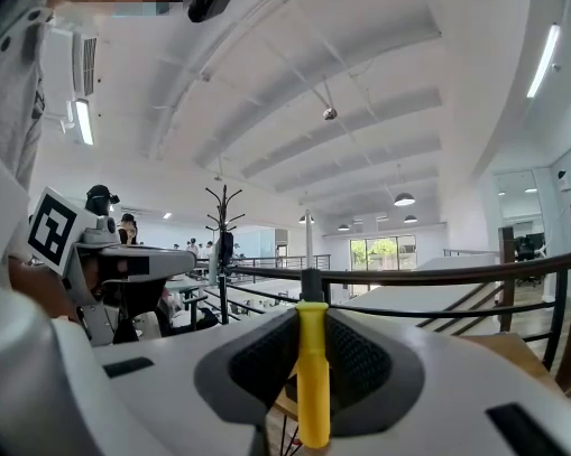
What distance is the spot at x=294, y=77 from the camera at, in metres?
2.27 m
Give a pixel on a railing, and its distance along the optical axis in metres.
x=432, y=277, 0.65 m
